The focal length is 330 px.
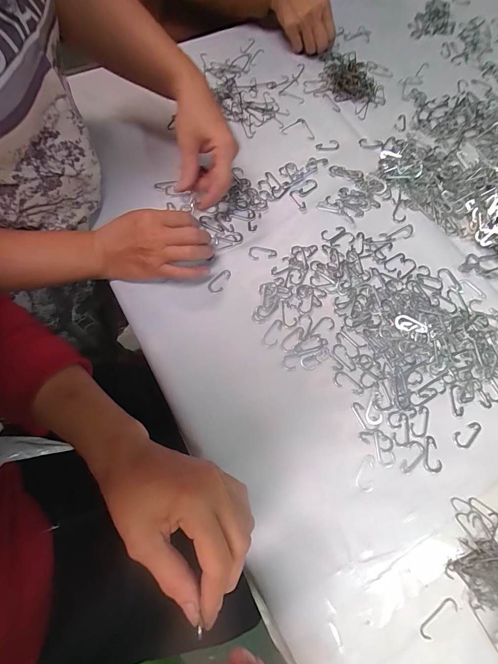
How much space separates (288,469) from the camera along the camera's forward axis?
344 mm

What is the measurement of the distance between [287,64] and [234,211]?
308 millimetres

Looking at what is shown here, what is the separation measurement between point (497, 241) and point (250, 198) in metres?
0.331

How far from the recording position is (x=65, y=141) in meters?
0.351

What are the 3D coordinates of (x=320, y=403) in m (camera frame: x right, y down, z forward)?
(0.080, 0.080, 0.368)

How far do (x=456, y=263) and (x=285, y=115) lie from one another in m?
0.341

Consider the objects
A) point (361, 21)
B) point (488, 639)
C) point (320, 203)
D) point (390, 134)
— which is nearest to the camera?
point (488, 639)

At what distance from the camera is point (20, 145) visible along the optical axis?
292mm

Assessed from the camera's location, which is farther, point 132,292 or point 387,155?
point 387,155

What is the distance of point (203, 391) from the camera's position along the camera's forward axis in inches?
14.42

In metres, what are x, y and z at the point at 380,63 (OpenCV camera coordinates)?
(0.225, -0.460, 0.565)

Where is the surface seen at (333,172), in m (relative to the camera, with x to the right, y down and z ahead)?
(0.123, -0.233, 0.480)

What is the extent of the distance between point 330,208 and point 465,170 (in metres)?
0.216

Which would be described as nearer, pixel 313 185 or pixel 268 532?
pixel 268 532

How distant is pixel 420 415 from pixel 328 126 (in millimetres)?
436

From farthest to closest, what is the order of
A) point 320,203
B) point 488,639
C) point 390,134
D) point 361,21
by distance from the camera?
1. point 361,21
2. point 390,134
3. point 320,203
4. point 488,639

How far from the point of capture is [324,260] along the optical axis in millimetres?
430

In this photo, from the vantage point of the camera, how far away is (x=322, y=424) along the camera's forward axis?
362 millimetres

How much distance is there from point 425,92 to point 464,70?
10.6cm

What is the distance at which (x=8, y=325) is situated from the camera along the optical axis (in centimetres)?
27.7

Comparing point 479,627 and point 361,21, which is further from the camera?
point 361,21

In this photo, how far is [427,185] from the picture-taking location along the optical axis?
468 mm

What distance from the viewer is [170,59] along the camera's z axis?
0.449 meters
